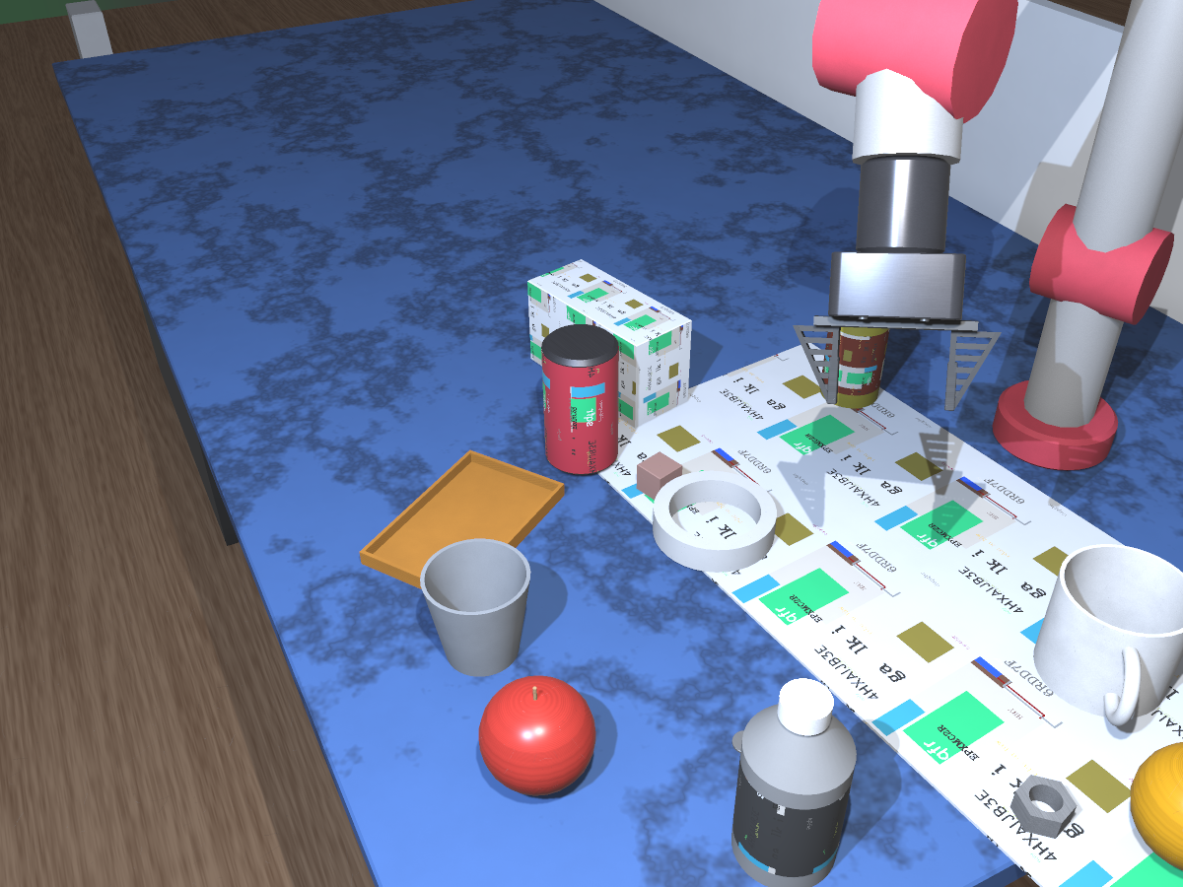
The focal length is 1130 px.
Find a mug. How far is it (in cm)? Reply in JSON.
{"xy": [1103, 650], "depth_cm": 76.1}
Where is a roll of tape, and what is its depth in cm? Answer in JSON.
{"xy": [714, 549], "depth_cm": 89.7}
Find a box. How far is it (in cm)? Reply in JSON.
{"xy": [634, 326], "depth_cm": 104.0}
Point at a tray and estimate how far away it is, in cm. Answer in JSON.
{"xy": [462, 513], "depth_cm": 97.1}
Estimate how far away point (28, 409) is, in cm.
228.7
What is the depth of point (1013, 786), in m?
0.746
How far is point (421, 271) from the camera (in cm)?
132.6
